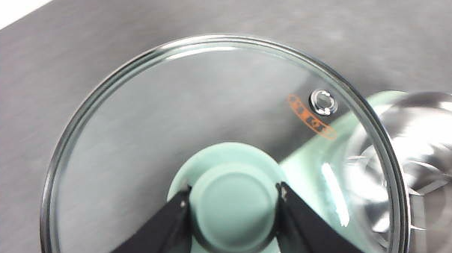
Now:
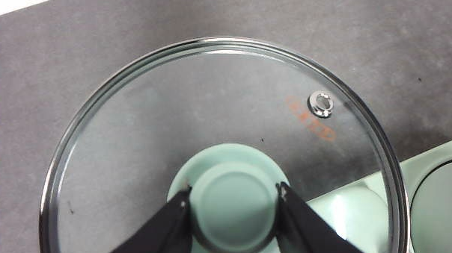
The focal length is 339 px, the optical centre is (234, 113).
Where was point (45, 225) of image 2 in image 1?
moved
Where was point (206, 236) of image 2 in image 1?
moved
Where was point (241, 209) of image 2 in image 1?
moved
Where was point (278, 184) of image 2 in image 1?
on the gripper
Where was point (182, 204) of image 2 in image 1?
on the gripper
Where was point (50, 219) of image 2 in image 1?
moved
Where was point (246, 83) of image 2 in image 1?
[152, 101]
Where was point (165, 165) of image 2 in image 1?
[84, 204]
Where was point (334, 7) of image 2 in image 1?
[227, 4]
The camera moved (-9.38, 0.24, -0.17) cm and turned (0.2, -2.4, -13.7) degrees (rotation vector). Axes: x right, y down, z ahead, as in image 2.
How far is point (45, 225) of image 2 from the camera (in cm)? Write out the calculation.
In image 1: it moved, so can't triangulate
Estimated depth ~ 14.1 cm
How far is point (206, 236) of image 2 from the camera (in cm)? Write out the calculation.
In image 1: it moved, so can't triangulate
Estimated depth ~ 10.2 cm
